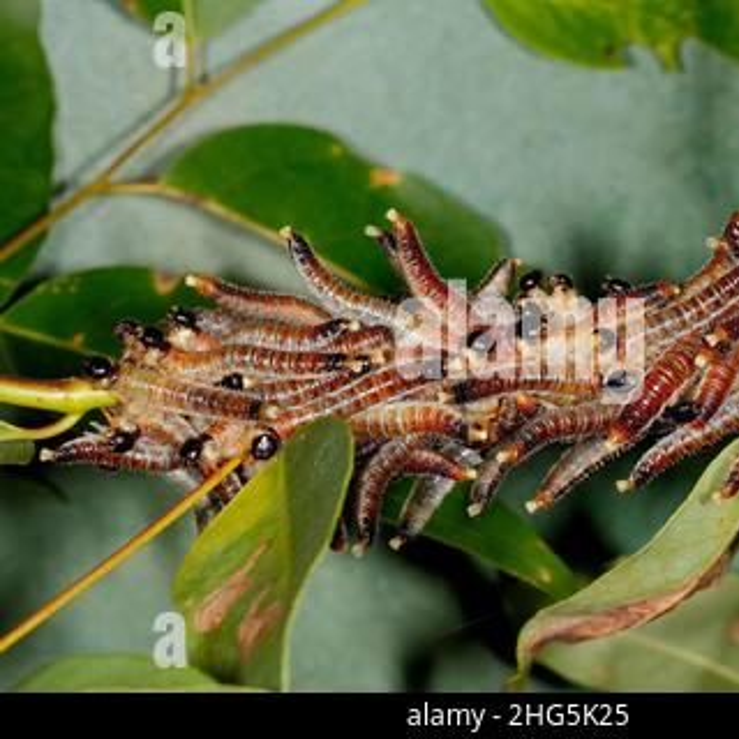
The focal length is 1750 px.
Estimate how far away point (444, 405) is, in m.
0.238
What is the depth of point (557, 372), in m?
0.235
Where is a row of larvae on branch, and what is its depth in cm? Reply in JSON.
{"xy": [513, 398], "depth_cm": 23.9}
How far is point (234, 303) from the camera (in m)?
0.243
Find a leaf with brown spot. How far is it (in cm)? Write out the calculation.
Pixel: (264, 560)
Edges: (211, 673), (331, 419)
Apparent size = √((331 − 211)² + (673 − 419)²) = 281 px
Real size ≈ 3.6 cm
Distance = focal length × real size ÷ apparent size = 1750 × 3.6 ÷ 281 = 22.4 cm
